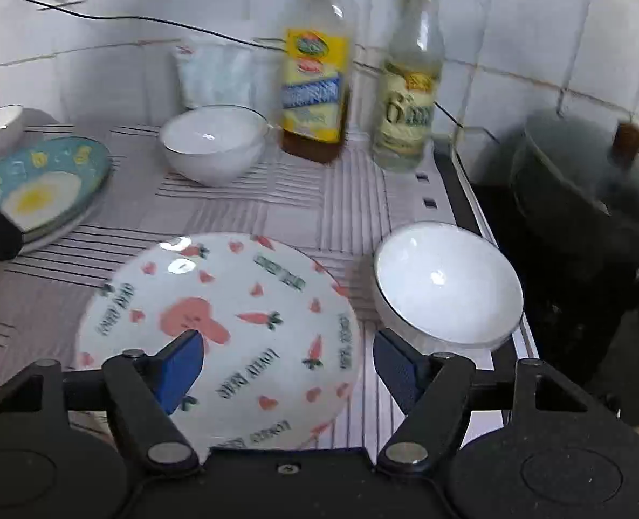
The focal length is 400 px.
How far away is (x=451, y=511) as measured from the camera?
0.046m

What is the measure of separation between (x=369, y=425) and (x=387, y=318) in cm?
7.2

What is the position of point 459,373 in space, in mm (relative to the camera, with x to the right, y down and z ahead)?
(32, 26, 87)

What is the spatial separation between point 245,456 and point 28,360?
11.44 inches

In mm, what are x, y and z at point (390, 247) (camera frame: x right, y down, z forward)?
(52, -9, 295)

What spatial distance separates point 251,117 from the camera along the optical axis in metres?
0.423

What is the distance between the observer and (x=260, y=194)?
1.354ft

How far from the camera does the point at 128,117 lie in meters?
0.509

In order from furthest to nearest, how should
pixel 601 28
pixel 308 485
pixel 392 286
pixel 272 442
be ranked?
pixel 601 28 > pixel 392 286 > pixel 272 442 > pixel 308 485

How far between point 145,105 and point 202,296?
34.3cm

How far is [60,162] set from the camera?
411mm

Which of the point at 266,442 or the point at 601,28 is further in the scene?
the point at 601,28

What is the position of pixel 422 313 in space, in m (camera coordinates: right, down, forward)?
(0.083, 0.043, 0.319)

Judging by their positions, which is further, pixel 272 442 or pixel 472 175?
pixel 472 175

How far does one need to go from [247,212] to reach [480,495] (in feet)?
1.200

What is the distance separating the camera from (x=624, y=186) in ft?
1.133

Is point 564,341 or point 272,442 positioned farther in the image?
point 564,341

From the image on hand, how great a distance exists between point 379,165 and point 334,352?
27.4 cm

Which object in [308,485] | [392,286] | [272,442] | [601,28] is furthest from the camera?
[601,28]

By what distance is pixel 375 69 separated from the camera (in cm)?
45.6

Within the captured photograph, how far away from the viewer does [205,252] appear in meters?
0.318

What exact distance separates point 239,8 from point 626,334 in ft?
1.932

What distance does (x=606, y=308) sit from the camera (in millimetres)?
358
